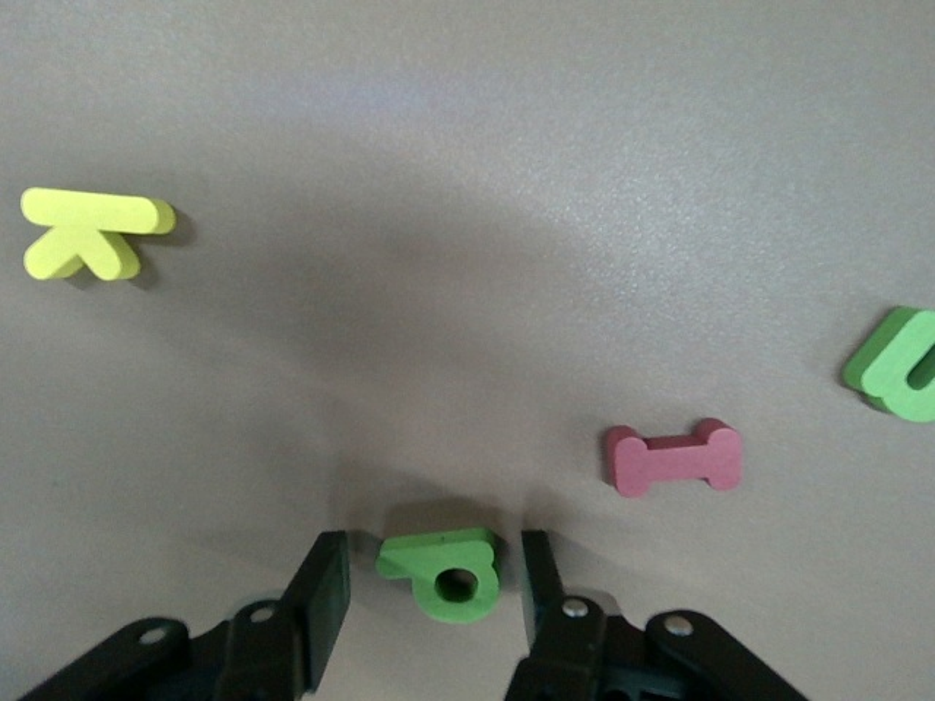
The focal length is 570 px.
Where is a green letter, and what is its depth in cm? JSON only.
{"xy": [443, 570], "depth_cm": 15.0}
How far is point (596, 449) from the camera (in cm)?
14.9
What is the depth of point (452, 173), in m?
0.137
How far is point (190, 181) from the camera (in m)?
0.140
